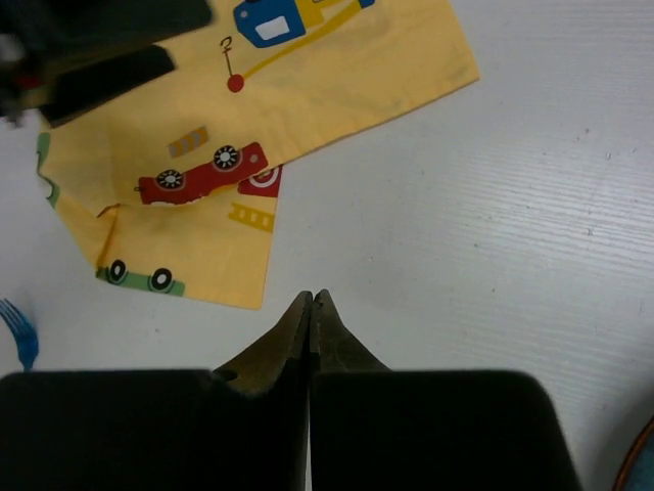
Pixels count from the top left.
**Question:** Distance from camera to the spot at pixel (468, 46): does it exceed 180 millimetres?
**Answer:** yes

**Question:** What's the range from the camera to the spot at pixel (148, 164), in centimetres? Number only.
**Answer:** 32.0

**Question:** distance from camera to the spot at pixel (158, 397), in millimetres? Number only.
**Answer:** 32

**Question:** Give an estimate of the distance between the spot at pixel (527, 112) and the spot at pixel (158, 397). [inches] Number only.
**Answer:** 10.2

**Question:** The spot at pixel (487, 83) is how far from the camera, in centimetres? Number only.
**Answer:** 24.7

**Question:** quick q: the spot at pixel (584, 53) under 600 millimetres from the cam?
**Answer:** yes

